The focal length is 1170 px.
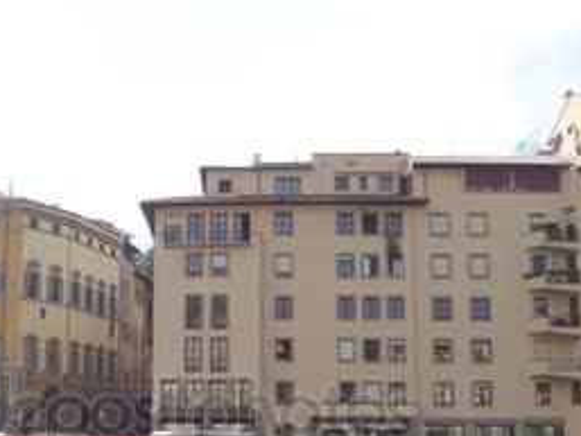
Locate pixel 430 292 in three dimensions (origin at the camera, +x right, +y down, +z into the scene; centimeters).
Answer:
(637, 343, 5409)

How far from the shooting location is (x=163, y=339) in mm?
52753

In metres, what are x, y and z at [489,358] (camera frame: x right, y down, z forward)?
(8.98, 6.37, 53.74)

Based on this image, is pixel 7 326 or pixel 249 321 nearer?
pixel 249 321

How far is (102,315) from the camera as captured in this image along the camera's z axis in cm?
7182

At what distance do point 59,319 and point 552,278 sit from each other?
28.0 meters

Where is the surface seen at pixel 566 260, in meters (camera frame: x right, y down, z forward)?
(12.53, 1.99, 54.62)

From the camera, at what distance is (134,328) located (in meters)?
78.4

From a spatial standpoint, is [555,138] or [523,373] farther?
[555,138]

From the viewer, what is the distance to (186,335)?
5288 centimetres

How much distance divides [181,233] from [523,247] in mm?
15697

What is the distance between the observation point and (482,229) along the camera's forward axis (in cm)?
5496

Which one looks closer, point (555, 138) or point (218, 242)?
point (218, 242)

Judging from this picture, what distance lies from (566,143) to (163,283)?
23389 mm

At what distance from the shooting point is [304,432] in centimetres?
5249

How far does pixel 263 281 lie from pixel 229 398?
5.65 meters

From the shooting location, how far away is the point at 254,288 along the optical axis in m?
53.3

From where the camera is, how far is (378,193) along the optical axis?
55.4m

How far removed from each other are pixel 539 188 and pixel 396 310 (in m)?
8.83

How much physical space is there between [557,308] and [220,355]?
610 inches

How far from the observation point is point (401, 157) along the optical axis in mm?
56473
